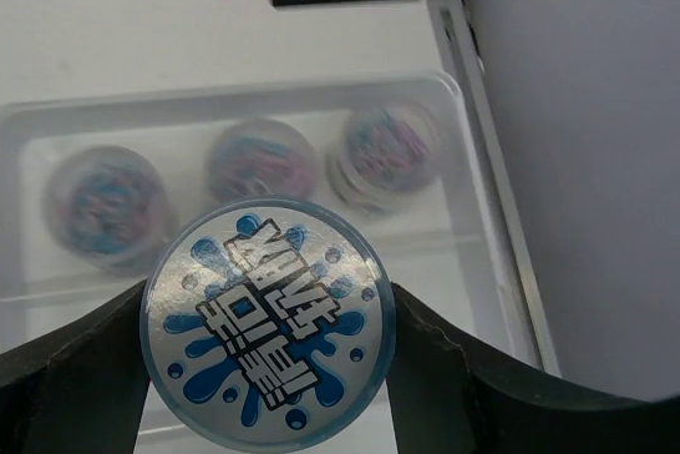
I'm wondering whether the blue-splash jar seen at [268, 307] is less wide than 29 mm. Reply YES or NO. NO
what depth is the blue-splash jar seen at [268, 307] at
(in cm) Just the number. 12.0
